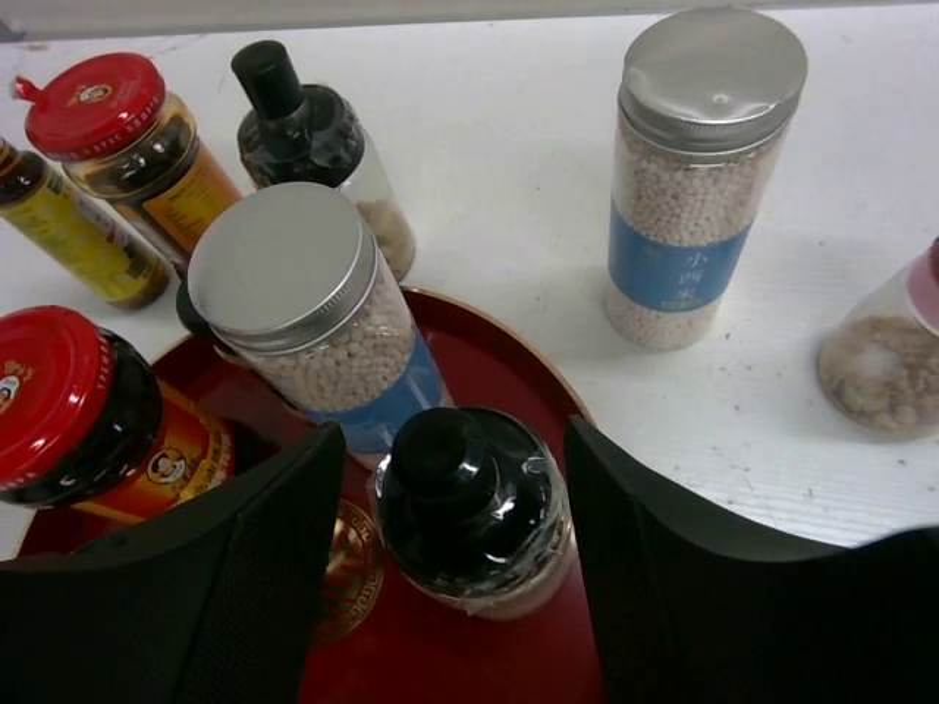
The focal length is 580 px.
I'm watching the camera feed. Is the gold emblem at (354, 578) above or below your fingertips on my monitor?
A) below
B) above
A
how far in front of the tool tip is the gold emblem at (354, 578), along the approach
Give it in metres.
0.015 m
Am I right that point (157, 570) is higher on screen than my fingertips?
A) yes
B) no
B
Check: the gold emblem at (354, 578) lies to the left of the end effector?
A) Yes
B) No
A
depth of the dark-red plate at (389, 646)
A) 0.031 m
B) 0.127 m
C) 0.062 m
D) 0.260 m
D
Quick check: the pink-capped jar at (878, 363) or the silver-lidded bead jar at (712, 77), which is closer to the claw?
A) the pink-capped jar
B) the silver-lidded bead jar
B
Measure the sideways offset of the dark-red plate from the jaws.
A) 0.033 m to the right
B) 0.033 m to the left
B
